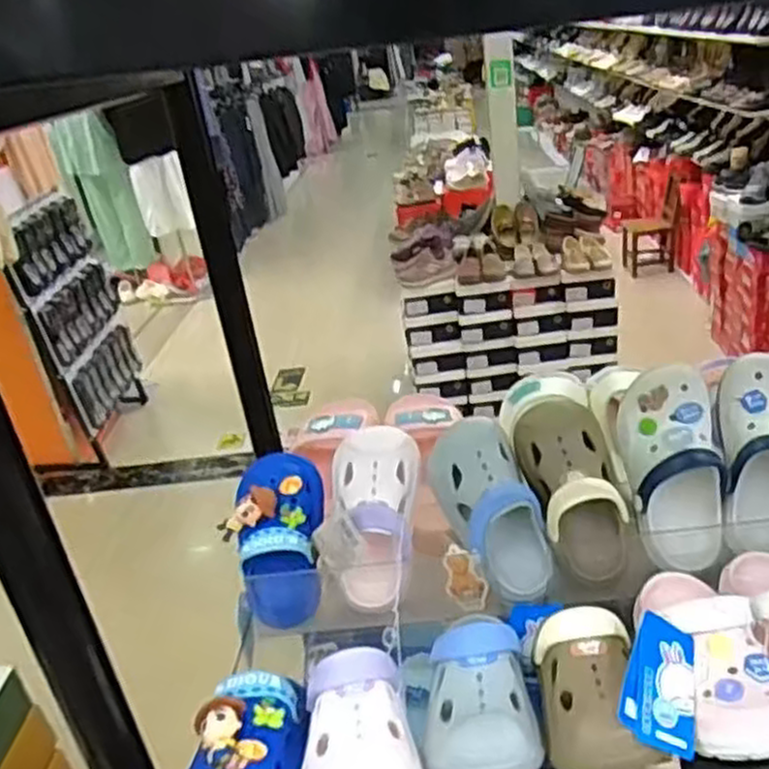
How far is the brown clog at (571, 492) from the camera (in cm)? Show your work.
Endpoints: (542, 400), (610, 587)
Physical size ≈ 18.6 cm
Size in pixels = sqrt((610 - 542)^2 + (587 - 400)^2) = 199 px
Focal length ≈ 770 px
Depth = focal length * physical size / size in pixels = 770 * 18.6 / 199 = 72.0 cm
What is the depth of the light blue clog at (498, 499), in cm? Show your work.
Endpoints: (450, 426), (538, 601)
Physical size ≈ 18.2 cm
Size in pixels = sqrt((538 - 450)^2 + (601 - 426)^2) = 196 px
Depth = focal length * physical size / size in pixels = 770 * 18.2 / 196 = 71.5 cm
